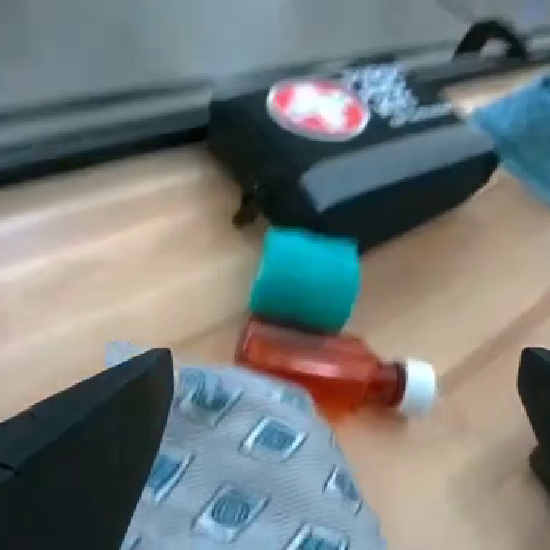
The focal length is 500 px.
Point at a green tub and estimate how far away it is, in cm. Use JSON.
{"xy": [304, 275], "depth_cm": 25.7}
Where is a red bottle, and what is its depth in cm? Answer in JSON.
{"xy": [324, 367], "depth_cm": 24.6}
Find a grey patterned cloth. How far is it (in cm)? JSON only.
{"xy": [240, 474], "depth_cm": 16.8}
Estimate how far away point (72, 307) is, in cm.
25.9
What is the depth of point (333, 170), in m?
0.285
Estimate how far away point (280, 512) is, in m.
0.162
